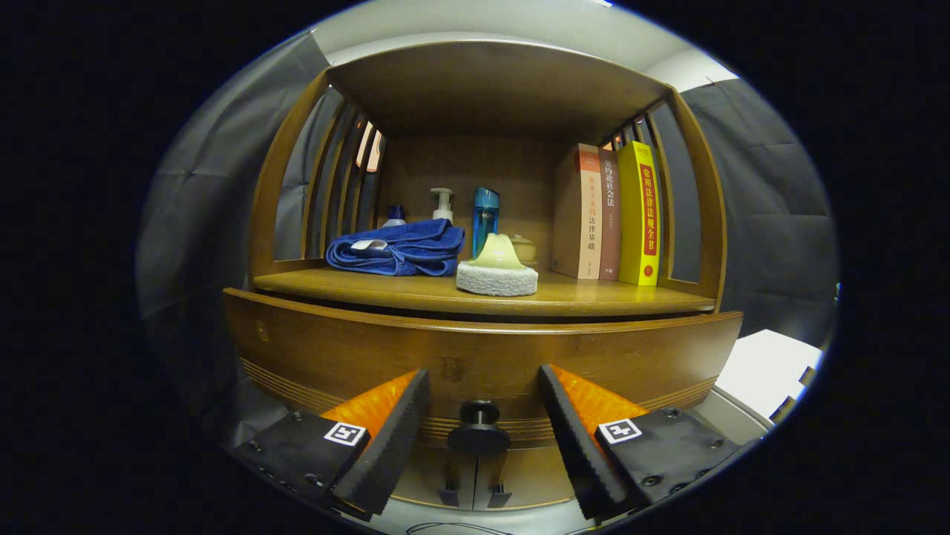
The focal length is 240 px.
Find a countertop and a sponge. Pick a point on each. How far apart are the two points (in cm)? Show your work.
Countertop: pixel (415, 291), depth ≈ 21.2 cm
Sponge: pixel (496, 269), depth ≈ 21.6 cm
Difference across the image ≈ 7.6 cm
Depth difference = 21.6 - 21.2 = 0.4 cm
Total distance = sqrt(difference across the image^2 + depth difference^2) = sqrt(7.6^2 + 0.4^2) = 7.6 cm
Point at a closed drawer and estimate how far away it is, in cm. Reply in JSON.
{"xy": [475, 349], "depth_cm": 14.4}
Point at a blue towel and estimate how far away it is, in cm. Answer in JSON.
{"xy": [397, 249], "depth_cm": 30.1}
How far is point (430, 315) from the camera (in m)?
0.194
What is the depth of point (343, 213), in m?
0.390
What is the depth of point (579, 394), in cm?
10.4
